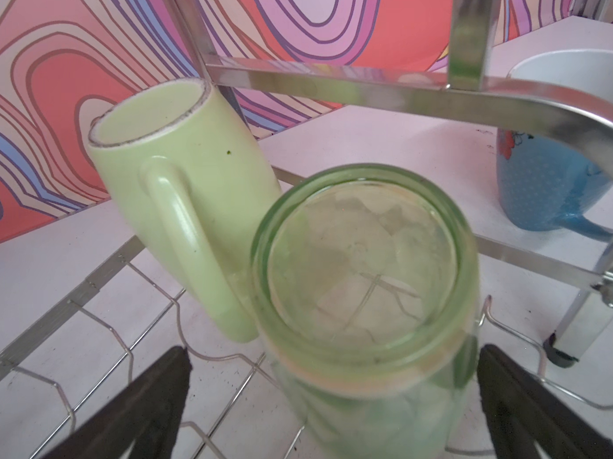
<question>Which side, right or left, should the arm veer to avoid clipping the mug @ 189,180?</question>
<answer>Right.</answer>
<question>Suppose the picture is rotated 180 degrees. Which side of the gripper would the mug then be on, right or left?</question>
<answer>Right.</answer>
<question>Measuring x from the photo's centre, increasing to the left, is the dish rack @ 557,112's horizontal error positive or negative?</question>
<answer>Negative.</answer>
